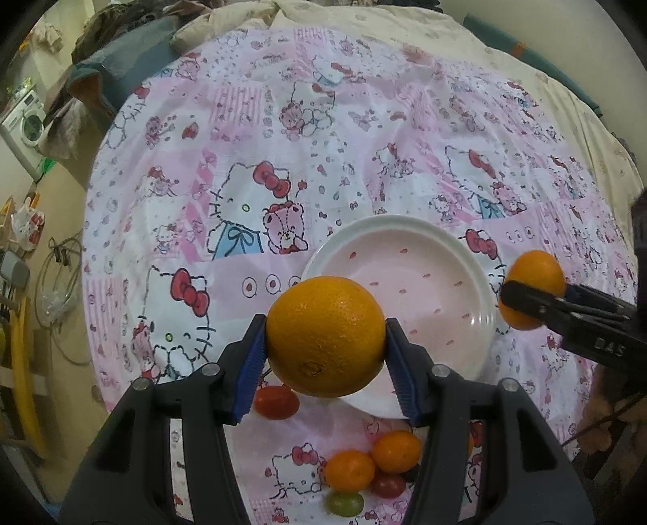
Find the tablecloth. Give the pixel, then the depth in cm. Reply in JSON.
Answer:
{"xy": [227, 133], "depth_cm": 30.6}

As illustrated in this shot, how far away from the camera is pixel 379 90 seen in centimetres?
37.1

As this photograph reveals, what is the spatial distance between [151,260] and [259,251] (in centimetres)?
11.2

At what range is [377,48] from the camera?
0.498 metres

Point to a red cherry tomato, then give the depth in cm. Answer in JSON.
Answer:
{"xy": [276, 402], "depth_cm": 17.2}

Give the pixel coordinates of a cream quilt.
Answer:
(425, 24)

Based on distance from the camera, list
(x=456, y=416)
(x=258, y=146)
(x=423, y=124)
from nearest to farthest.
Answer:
(x=456, y=416), (x=258, y=146), (x=423, y=124)

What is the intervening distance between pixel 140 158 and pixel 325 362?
355 millimetres

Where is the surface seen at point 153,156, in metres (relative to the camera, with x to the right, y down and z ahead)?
(-0.235, -0.140, 0.260)

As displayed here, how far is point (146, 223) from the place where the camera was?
0.222 metres

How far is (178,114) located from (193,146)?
8.0cm

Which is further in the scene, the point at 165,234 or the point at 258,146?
the point at 258,146

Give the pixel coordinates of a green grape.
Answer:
(345, 503)

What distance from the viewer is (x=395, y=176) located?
298mm

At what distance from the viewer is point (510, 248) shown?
0.843 feet

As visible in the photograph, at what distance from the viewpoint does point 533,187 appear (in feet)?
0.929

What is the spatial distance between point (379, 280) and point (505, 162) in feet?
1.065

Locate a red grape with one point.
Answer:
(387, 485)

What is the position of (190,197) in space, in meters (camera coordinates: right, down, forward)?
(-0.155, -0.071, 0.251)

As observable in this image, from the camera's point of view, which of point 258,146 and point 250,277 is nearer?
point 250,277

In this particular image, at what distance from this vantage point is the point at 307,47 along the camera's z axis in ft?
1.309

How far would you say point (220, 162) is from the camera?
11.28 inches

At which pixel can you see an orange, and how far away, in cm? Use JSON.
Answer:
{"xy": [325, 336], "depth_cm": 9.6}
